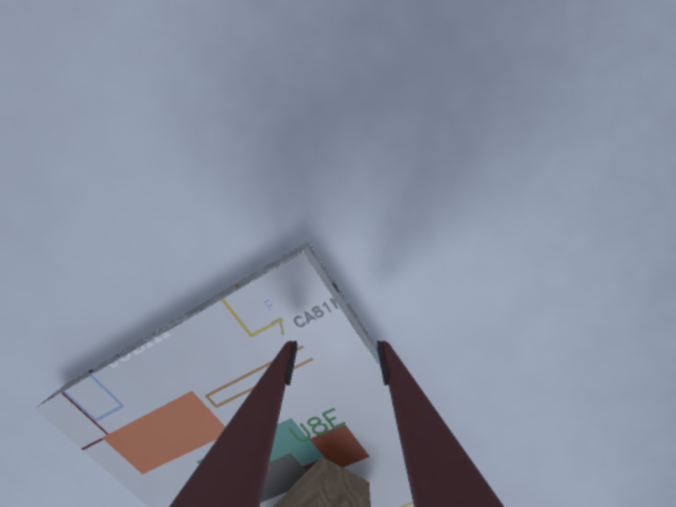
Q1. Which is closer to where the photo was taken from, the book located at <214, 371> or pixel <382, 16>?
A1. Pixel <382, 16> is in front.

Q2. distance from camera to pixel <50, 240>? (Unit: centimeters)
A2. 13.4 cm from the camera.

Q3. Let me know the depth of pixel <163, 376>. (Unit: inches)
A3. Looks like 5.3 in.

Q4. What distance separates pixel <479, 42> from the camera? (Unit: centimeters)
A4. It's about 10.5 cm away.

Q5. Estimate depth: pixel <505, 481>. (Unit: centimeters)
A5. It's roughly 17.5 cm from the lens.

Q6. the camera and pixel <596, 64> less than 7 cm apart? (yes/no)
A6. no

